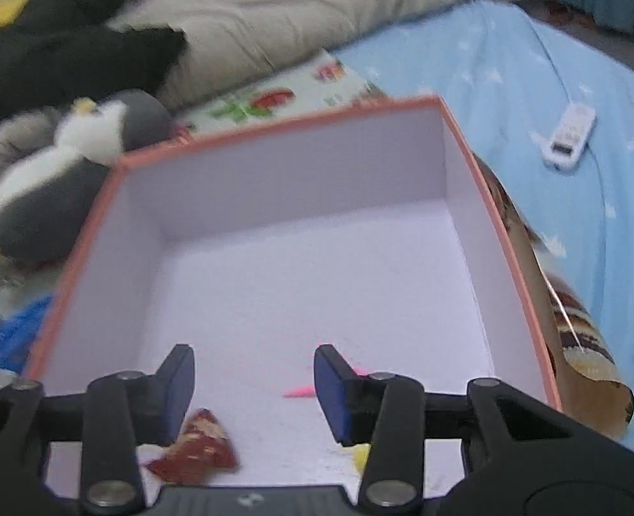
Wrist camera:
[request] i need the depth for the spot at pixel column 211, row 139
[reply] Maybe 414 millimetres.
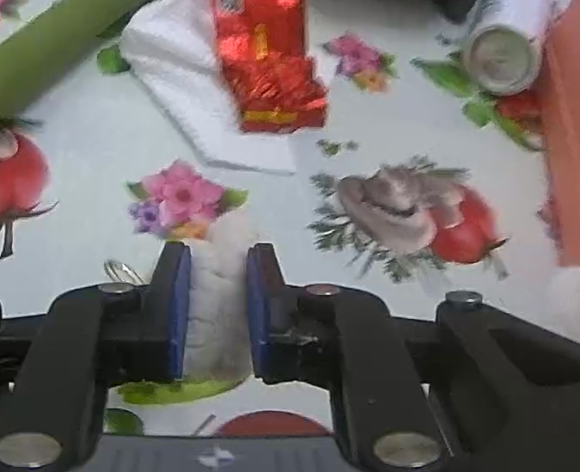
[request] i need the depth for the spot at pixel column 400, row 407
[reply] Maybe 73 millimetres.
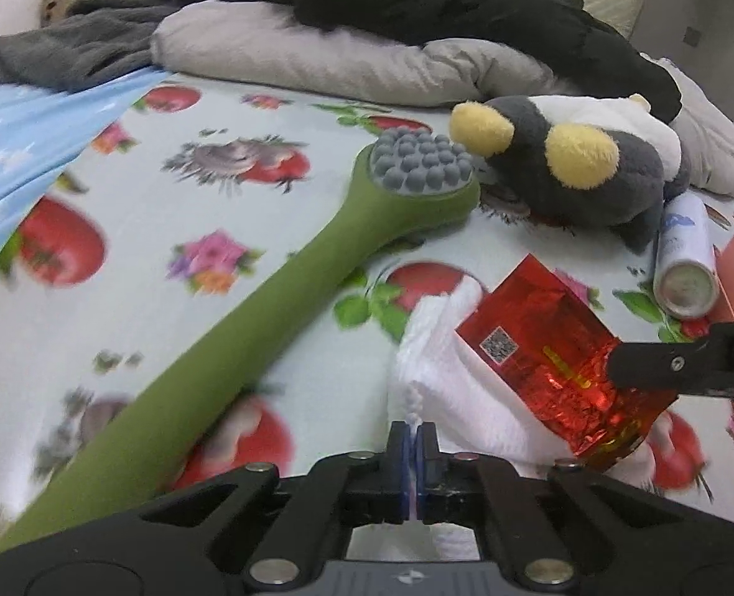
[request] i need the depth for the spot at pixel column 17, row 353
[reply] Maybe 184 millimetres.
